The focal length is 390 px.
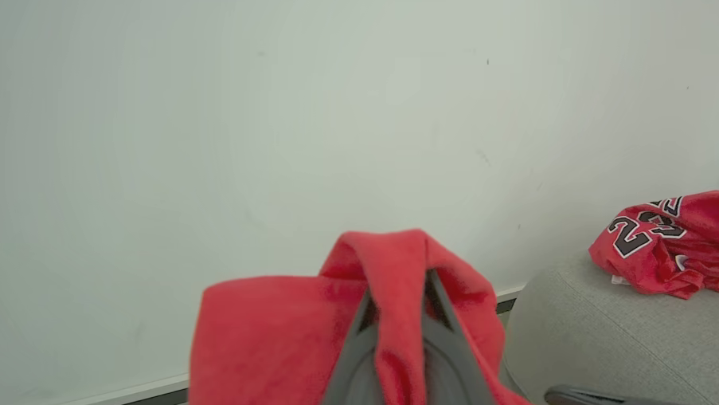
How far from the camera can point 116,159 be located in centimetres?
54.5

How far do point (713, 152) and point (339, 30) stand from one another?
1058 millimetres

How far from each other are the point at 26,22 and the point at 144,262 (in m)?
0.33

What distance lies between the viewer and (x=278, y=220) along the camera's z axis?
65.4cm

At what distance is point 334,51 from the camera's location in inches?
22.67

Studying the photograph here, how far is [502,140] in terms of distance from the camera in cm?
72.7

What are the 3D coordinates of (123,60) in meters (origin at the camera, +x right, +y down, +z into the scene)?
(-0.283, -0.171, 0.506)

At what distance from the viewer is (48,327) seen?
1.987 ft

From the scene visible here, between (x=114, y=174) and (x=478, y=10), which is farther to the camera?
(x=478, y=10)

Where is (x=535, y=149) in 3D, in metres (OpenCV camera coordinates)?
(0.354, -0.107, 0.762)

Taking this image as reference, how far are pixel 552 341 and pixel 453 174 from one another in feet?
1.11

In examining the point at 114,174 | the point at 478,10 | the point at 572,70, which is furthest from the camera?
the point at 572,70

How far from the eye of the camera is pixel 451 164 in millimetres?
715

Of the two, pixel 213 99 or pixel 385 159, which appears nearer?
pixel 213 99

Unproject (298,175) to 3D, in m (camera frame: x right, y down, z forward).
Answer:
(-0.094, -0.041, 0.635)

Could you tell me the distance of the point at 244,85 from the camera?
0.56m

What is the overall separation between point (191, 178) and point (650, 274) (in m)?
0.66

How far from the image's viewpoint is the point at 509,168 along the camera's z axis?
760mm

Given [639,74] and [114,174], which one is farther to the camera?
[639,74]

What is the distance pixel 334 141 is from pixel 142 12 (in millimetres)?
284

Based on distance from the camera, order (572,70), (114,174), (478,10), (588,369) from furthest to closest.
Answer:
1. (572,70)
2. (478,10)
3. (114,174)
4. (588,369)

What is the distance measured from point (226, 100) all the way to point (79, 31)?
171 mm

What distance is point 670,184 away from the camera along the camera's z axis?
957 millimetres
